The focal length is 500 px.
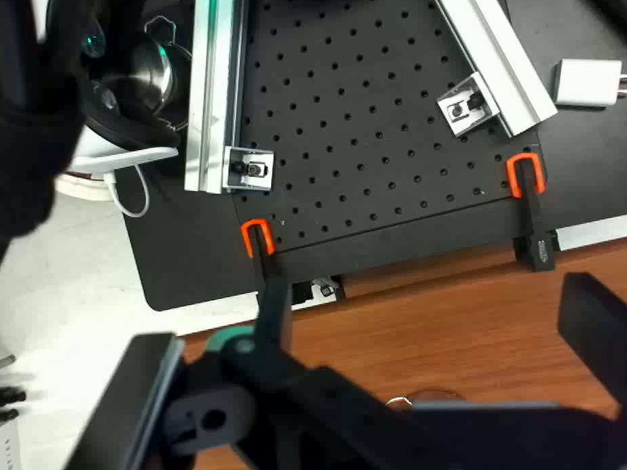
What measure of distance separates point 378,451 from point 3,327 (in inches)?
78.86

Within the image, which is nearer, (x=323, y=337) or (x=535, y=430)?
(x=535, y=430)

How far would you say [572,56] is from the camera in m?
0.439

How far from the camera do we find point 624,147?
433 mm

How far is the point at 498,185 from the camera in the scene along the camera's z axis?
46.3 cm

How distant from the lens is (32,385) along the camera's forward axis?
1.739 meters

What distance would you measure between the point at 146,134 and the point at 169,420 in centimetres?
38.2

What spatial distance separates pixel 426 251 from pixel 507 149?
12.4 centimetres

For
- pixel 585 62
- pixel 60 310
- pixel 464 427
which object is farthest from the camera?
pixel 60 310

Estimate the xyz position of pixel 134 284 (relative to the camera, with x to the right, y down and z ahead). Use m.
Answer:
(-0.550, 0.154, 1.573)

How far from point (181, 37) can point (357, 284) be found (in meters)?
0.321

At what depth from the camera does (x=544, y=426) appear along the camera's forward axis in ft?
0.297

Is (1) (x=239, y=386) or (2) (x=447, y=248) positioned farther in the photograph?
(2) (x=447, y=248)

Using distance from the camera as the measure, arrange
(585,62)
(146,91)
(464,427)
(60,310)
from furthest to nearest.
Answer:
(60,310) > (146,91) > (585,62) > (464,427)

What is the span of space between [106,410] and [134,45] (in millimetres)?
483

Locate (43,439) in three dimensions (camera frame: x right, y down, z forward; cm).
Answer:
(-91.4, 69.3, 174.8)

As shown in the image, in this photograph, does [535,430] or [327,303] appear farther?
[327,303]

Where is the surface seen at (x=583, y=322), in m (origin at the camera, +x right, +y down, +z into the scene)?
(0.080, 0.026, 0.144)

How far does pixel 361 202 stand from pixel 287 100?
0.130 metres

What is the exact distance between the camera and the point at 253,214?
0.538 meters

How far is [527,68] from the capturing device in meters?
0.431

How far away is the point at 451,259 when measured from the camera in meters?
0.504

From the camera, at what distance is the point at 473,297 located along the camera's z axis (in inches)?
18.45
